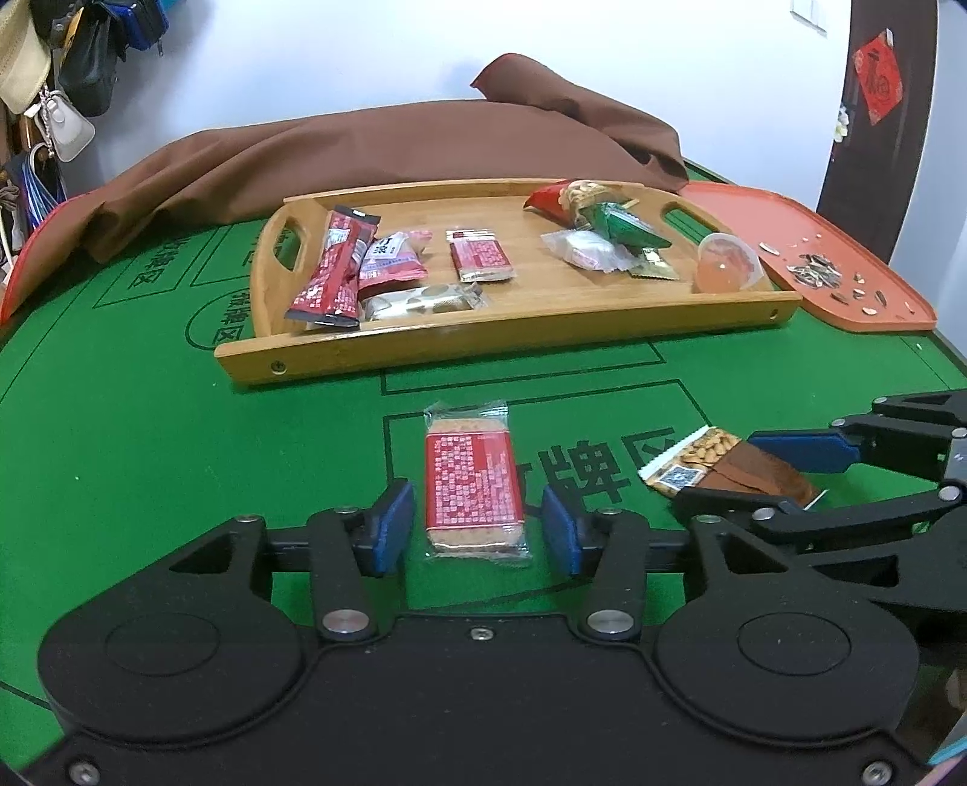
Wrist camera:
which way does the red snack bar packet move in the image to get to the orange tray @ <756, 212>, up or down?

up

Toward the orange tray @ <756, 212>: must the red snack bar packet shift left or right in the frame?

right

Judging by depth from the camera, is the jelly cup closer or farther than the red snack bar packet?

farther

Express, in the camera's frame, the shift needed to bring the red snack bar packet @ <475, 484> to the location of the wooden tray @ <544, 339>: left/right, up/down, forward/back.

right 0.036 metres / up 0.061 metres / forward 0.074 metres

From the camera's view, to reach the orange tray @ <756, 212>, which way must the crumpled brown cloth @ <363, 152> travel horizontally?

right

